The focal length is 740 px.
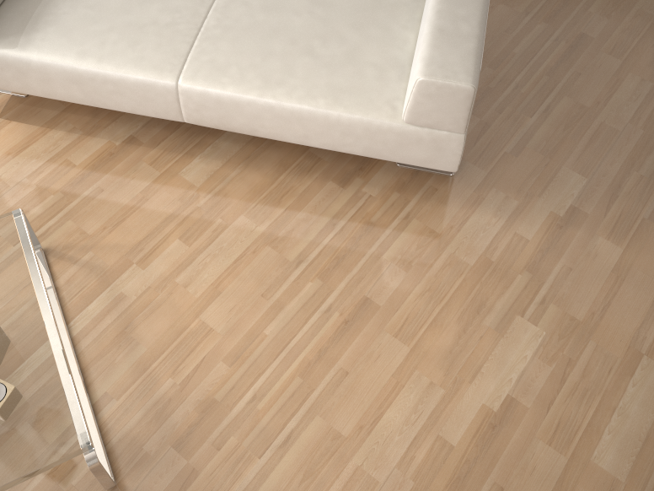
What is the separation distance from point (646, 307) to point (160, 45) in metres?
1.68

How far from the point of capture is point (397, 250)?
2.34 metres

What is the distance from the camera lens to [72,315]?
2.21 metres

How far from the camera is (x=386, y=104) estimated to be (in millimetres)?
2156

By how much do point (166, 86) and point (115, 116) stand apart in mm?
482

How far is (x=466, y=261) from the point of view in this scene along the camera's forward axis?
2327 mm

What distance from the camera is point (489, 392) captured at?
2.11 meters

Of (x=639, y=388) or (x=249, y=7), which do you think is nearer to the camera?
(x=639, y=388)

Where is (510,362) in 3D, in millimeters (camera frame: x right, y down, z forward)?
(517, 324, 2157)

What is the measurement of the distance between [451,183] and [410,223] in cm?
22

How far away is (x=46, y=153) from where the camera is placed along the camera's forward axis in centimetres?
252

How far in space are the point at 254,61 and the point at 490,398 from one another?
3.91 feet

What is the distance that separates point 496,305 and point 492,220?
30 cm

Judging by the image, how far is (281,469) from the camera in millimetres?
1996

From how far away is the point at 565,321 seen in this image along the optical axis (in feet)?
7.31

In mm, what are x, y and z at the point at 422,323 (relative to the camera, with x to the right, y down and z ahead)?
(279, 223, 2215)

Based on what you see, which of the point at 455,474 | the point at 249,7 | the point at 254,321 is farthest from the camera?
the point at 249,7

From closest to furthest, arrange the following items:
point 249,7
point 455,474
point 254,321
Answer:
1. point 455,474
2. point 254,321
3. point 249,7

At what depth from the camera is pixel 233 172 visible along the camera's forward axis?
249 cm

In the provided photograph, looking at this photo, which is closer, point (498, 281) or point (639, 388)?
point (639, 388)

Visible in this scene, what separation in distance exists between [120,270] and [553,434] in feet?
4.33

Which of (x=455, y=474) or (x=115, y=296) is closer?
(x=455, y=474)

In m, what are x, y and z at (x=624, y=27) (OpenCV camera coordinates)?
(1.21, -0.88, 2.91)
